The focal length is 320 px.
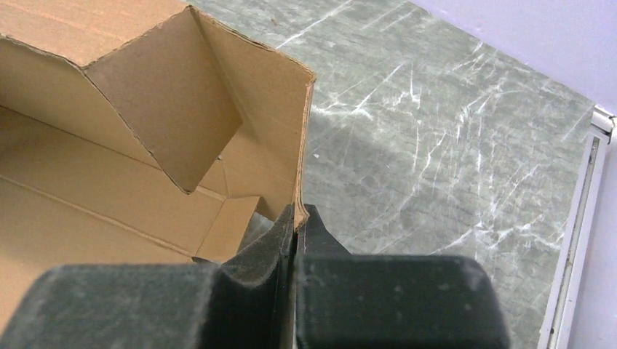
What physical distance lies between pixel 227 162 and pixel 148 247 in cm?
11.1

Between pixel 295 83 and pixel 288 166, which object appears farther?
pixel 288 166

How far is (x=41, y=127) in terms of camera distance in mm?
297

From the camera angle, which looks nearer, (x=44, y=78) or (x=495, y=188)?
(x=44, y=78)

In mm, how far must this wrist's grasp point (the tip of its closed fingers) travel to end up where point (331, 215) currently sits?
157

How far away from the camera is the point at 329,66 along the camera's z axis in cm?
36.8

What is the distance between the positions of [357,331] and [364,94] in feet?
1.150

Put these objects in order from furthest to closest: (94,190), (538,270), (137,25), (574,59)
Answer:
(574,59), (538,270), (94,190), (137,25)

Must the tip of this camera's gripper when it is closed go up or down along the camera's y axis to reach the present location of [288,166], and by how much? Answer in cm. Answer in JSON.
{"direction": "up", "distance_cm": 2.3}

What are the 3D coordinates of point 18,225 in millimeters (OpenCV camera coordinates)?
(-249, 44, 263)

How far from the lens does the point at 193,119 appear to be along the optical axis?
156 mm

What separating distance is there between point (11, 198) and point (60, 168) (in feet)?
0.141

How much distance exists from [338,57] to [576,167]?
0.306m

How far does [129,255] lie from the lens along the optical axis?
264mm

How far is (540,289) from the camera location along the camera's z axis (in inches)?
11.95

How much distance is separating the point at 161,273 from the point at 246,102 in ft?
0.477

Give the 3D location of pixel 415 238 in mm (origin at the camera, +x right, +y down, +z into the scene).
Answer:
(99, 64, 306)

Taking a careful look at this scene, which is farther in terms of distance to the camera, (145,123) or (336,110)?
(336,110)

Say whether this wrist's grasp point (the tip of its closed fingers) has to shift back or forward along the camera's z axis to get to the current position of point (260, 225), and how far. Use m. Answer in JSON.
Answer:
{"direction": "forward", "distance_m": 0.139}

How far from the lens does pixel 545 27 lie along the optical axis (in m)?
0.373

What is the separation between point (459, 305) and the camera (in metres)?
0.030

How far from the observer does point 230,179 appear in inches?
10.09

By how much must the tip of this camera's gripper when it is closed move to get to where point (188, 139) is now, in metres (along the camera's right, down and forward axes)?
(-0.058, -0.036, 0.010)

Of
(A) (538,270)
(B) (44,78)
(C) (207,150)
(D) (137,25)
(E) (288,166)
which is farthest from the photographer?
(A) (538,270)

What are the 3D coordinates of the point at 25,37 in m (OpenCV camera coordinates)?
(-0.108, -0.050, 0.116)

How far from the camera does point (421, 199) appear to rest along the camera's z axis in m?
0.322
